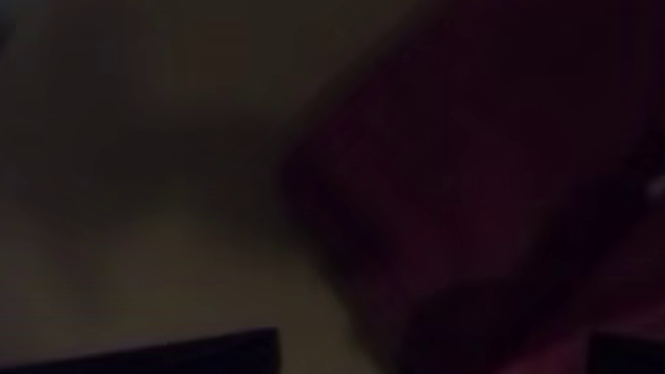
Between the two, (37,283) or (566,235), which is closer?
(566,235)

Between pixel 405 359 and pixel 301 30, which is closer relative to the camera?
pixel 405 359

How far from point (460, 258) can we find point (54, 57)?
28.7 centimetres

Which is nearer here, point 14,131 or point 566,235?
point 566,235

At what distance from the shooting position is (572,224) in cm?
16.8

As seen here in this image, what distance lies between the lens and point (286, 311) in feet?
0.698

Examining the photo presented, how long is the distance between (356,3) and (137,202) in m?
0.140

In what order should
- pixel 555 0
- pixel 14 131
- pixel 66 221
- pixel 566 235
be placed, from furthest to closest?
pixel 14 131, pixel 66 221, pixel 555 0, pixel 566 235

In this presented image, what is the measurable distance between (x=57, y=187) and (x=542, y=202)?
25.4 cm

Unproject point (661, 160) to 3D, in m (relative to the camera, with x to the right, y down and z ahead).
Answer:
(0.111, -0.010, 0.161)

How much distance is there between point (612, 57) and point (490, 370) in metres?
0.122

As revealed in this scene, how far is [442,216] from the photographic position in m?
0.186

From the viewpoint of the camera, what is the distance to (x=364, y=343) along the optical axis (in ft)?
0.648

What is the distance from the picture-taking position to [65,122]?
0.965 feet

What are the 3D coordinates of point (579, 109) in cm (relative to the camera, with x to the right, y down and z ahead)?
(8.7, -2.9, 17.9)

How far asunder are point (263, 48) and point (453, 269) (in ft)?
0.450

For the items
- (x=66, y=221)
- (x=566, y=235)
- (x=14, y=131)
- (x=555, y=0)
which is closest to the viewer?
(x=566, y=235)

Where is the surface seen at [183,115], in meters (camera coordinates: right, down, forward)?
(-0.073, -0.034, 0.258)

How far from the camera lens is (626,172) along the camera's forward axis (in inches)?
6.53

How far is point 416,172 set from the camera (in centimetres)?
19.3

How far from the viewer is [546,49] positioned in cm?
19.1

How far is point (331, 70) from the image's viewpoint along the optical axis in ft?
0.762

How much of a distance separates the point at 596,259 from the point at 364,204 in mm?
84
